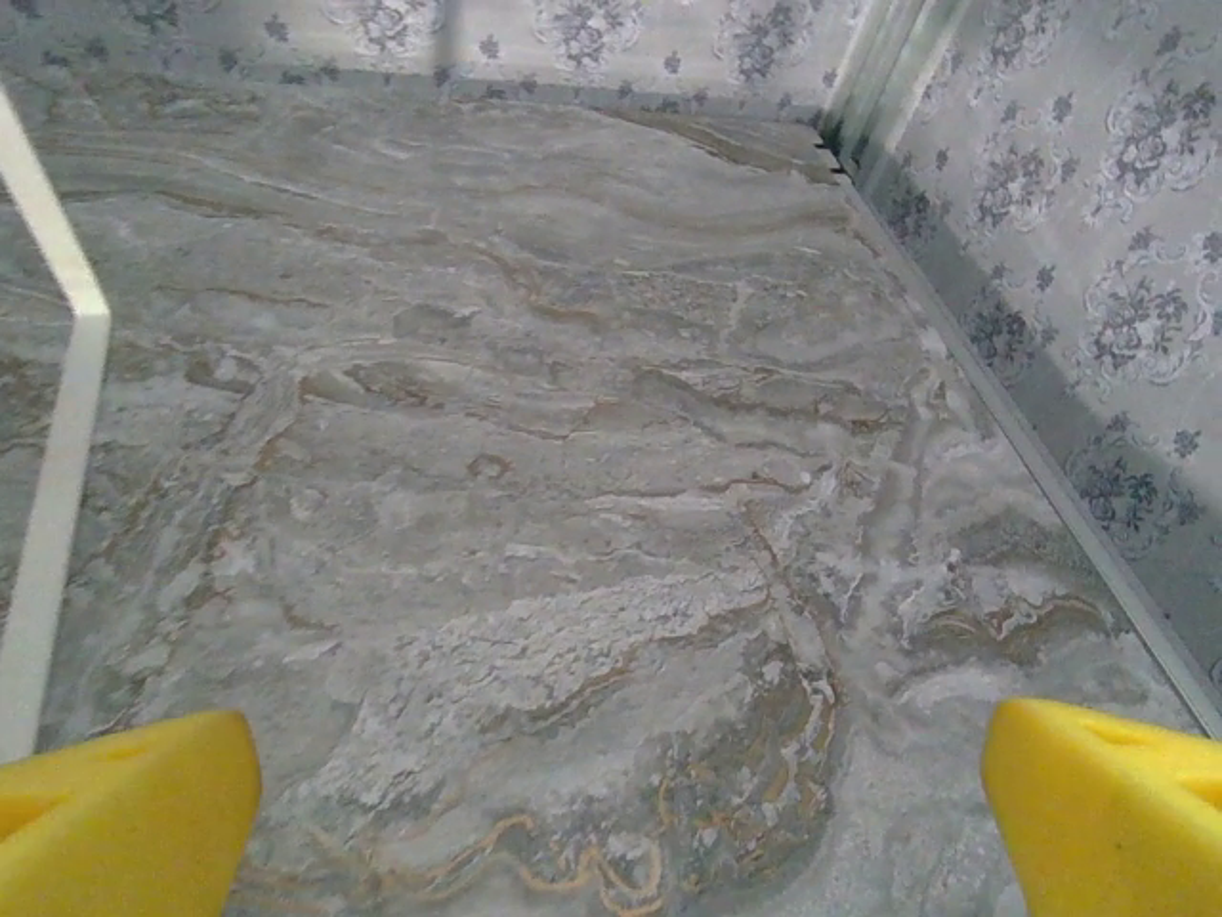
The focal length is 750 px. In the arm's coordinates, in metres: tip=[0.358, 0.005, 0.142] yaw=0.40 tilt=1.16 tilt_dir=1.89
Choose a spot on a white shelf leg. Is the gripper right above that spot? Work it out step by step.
White shelf leg: pixel (71, 402)
Spot straight below the gripper: below the image
Gap right in the image ~ -0.168 m
Gap up in the image ~ 0.146 m
Image right, in the arm's axes = (cos(yaw), sin(yaw)) = (cos(0.40), sin(0.40)) = (0.921, 0.389)
Image up, in the arm's axes = (-sin(yaw), cos(yaw)) = (-0.389, 0.921)
Move = gap right * image right + gap up * image up = -0.168 * (0.921, 0.389) + 0.146 * (-0.389, 0.921) = (-0.212, 0.069) m
Goal = tip + move = (0.358, 0.005) + (-0.212, 0.069) = (0.146, 0.074) m
Distance to move = sqrt((-0.212)**2 + 0.069**2) = 0.223 m
Lined up (within 0.02 m)? 0.223 >= 0.02, so no
